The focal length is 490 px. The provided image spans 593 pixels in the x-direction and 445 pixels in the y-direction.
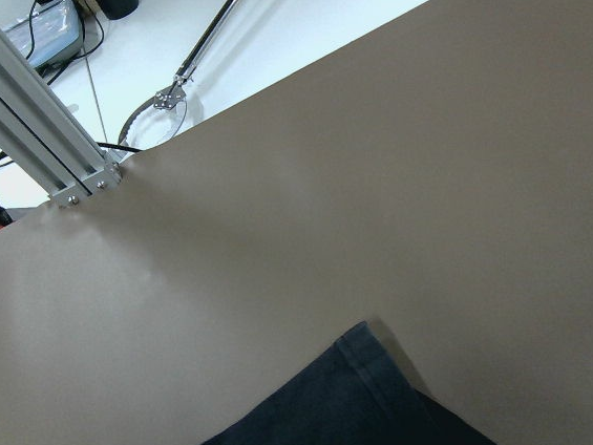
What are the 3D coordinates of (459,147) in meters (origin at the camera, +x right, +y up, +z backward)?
(0.134, 0.062, -0.402)

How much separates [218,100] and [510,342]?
49.9cm

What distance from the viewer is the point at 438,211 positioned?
0.372 metres

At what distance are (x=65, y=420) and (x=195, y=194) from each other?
0.215 meters

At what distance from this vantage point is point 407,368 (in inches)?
12.20

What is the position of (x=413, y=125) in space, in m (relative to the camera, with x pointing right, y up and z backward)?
(0.103, 0.086, -0.432)

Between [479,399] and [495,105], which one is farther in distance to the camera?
[495,105]

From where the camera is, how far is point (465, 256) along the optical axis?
0.343 m

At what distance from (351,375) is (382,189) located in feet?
0.520

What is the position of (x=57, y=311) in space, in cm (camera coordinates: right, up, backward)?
(-20.9, -7.8, -42.4)

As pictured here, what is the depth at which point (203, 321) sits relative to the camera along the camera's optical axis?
1.234 ft

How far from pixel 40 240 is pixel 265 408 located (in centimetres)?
29.9

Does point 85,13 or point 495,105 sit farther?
point 85,13

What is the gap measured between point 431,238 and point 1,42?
14.37 inches

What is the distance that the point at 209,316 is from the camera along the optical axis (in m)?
0.377

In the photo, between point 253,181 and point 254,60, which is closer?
point 253,181

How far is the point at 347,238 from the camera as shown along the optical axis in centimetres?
38.2

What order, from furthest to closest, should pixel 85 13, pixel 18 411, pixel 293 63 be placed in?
pixel 85 13 > pixel 293 63 > pixel 18 411

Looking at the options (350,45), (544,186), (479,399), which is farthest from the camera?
(350,45)

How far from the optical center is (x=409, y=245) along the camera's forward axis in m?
0.362

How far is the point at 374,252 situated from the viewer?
36.8 centimetres

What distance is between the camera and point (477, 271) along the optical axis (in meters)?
0.333

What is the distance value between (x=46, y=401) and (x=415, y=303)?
29.3 centimetres
